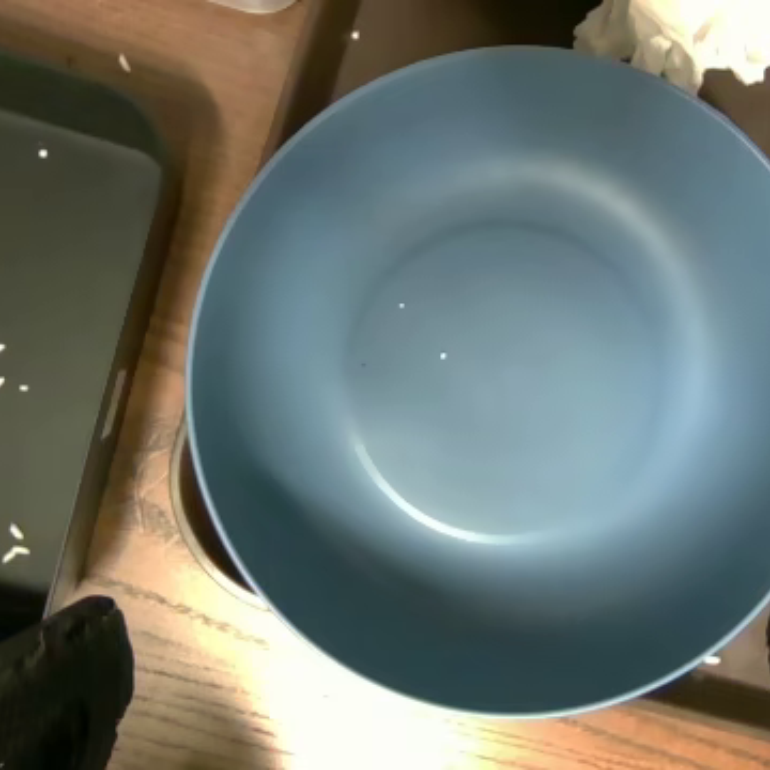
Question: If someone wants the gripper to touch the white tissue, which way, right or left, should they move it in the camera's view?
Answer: right

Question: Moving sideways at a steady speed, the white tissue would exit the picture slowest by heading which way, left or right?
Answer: left

